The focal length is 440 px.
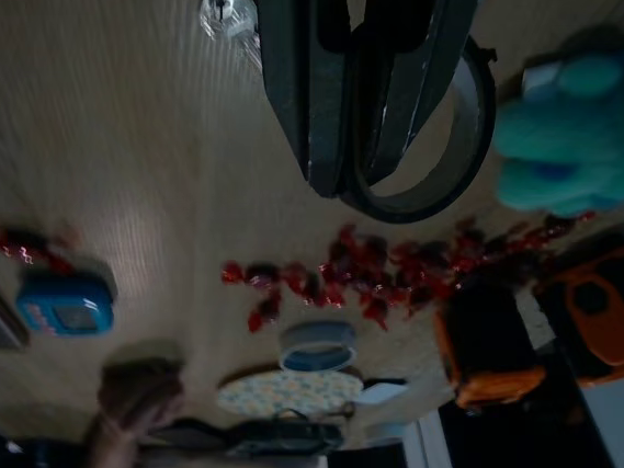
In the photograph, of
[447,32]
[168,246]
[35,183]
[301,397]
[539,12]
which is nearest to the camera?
[447,32]

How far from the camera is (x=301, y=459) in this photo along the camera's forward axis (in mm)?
827

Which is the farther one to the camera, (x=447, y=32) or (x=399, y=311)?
(x=399, y=311)

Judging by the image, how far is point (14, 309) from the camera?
1.161 feet

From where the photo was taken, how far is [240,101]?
0.686 feet

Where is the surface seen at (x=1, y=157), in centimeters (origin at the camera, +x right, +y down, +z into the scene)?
(-16.5, -4.1, 23.0)

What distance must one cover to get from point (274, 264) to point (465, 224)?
0.464 ft

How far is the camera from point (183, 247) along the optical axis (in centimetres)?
30.9

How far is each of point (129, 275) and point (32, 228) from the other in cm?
7.7

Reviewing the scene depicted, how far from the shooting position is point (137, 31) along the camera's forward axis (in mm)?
179

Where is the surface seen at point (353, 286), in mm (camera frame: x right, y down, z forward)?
(33, 43, 351)

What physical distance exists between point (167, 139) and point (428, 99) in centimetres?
17.9

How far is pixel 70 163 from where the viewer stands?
0.237m

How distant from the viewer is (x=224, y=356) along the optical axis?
483 mm

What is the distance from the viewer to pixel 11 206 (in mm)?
263

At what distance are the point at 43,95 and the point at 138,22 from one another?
0.063 m

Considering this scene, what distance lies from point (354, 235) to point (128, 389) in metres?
0.324

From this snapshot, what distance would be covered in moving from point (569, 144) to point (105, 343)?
0.430 meters

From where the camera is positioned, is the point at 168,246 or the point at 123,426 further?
the point at 123,426

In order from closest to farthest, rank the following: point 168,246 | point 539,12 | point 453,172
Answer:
point 453,172, point 539,12, point 168,246

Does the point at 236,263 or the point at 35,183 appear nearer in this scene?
the point at 35,183

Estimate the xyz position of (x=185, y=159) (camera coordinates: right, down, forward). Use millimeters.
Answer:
(-69, -40, 239)

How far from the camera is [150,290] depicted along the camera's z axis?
1.168ft
